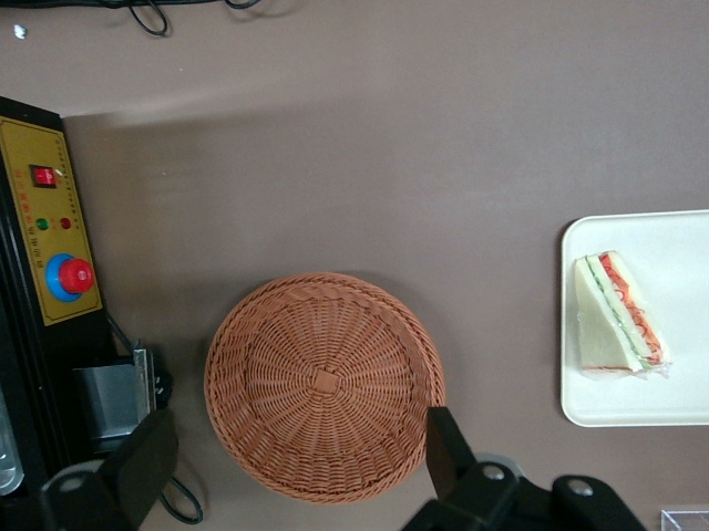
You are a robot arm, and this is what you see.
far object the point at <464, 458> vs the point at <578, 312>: the point at <578, 312>
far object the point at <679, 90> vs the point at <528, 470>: the point at <528, 470>
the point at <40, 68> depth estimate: 55 cm
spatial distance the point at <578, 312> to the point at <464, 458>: 48 cm
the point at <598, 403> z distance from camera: 54 cm
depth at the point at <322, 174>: 54 cm
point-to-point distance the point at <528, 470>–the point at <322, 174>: 47 cm
